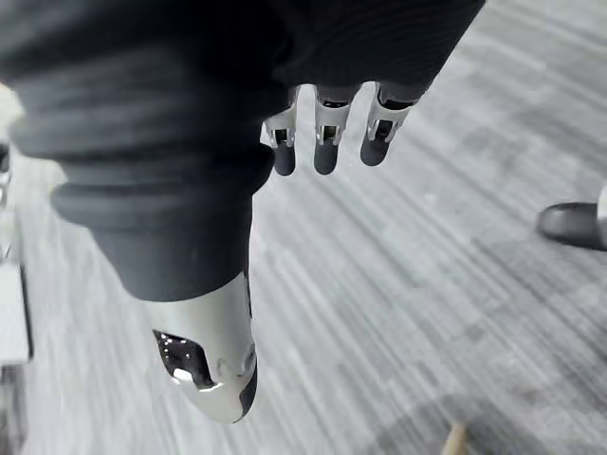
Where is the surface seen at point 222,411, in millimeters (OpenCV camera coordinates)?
(-24, 56, 92)

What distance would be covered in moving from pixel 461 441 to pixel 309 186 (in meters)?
0.627

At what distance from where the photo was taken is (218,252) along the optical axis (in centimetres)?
6.5

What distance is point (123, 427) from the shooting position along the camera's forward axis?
114.3 cm

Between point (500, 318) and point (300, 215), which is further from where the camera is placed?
point (300, 215)

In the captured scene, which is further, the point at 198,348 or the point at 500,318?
the point at 500,318

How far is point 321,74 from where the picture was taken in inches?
2.49

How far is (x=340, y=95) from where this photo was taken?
9.5 cm

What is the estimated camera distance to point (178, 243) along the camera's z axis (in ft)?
0.195

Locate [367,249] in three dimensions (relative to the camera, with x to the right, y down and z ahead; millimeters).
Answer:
(165, 27, 663)

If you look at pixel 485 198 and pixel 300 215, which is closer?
pixel 485 198

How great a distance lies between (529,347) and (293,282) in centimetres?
50.4

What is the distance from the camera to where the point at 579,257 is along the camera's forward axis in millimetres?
452

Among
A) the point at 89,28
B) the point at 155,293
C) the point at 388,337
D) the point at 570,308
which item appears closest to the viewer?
the point at 89,28

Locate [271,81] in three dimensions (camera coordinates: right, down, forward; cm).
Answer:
(-0.5, -3.0, 5.5)

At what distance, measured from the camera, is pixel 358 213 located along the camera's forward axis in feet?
2.247

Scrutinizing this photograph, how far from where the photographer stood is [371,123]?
0.136 m

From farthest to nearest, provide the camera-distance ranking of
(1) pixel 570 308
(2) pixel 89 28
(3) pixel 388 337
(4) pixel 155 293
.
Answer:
(3) pixel 388 337 → (1) pixel 570 308 → (4) pixel 155 293 → (2) pixel 89 28

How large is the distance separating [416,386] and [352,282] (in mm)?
245

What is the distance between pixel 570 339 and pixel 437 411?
255 mm

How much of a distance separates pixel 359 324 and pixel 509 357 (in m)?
0.277

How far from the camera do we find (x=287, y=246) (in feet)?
2.623

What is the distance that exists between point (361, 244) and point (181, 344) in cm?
62.2
